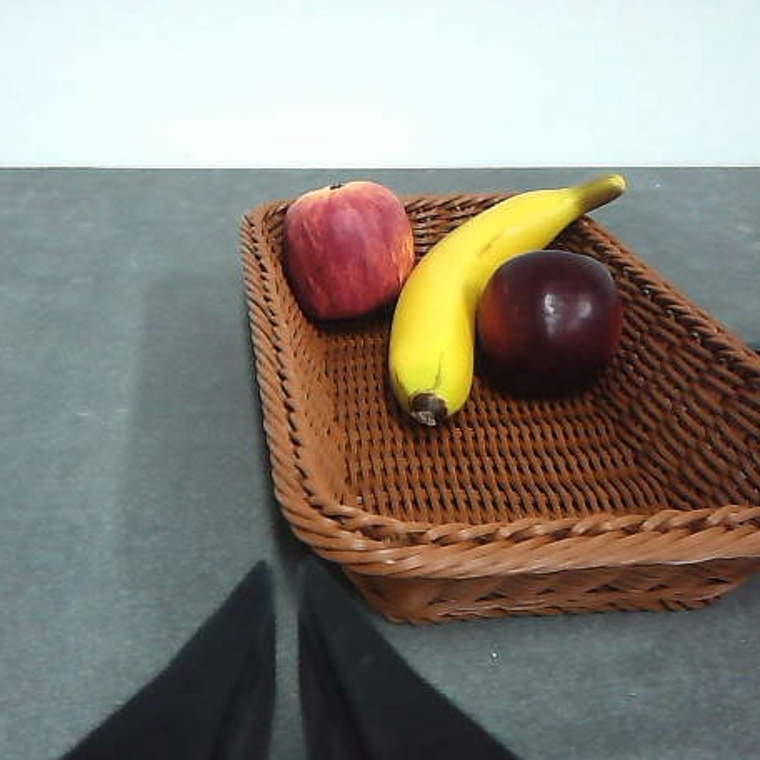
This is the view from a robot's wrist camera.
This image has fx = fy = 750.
Would you say the red apple is narrower than 2.9cm?
=> no
Looking at the frame, which way is the wicker basket at <674, 517> from the dark purple-brown fruit at <547, 319>, up or down?
=> down
When the wicker basket at <674, 517> is moved over to the red apple, does it end up farther from the camera or closer to it?
=> farther
Taking the wicker basket at <674, 517> as reference, does the banana lie to the right or left of it in the picture?
=> left
To get the banana over to the wicker basket at <674, 517>, would it have to move closer to the camera or farther from the camera?
=> closer
The wicker basket at <674, 517> stays put; to reach it, must the dark purple-brown fruit at <547, 319> move farther from the camera or closer to it?
=> closer
